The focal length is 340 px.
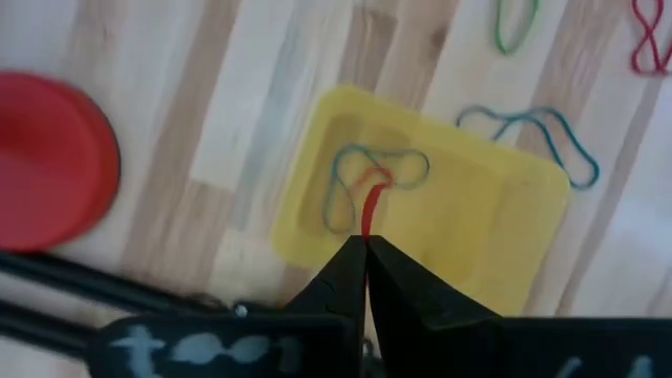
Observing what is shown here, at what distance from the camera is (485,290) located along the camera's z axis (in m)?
0.309

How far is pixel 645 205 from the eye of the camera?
1.001ft

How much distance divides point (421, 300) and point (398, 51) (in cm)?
26.9

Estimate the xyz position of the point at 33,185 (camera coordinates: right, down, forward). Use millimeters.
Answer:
(-244, -6, 269)

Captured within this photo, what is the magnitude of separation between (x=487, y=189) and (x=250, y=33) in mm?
247

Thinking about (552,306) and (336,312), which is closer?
(336,312)

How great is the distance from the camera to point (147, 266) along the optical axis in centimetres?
30.4

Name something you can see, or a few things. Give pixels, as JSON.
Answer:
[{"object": "red band", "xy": [372, 205]}]

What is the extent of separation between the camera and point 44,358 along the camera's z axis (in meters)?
0.297

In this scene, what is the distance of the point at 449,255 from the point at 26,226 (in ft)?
1.165

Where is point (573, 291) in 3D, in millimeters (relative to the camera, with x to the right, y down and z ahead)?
(218, 91, 311)

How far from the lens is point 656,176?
0.303 meters

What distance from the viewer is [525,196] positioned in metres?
0.303

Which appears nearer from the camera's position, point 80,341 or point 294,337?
point 294,337

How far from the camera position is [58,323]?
0.291 m

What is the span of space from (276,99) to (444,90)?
0.478ft

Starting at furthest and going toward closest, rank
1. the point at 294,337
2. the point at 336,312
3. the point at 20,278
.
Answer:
1. the point at 20,278
2. the point at 336,312
3. the point at 294,337

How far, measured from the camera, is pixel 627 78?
29.5 centimetres
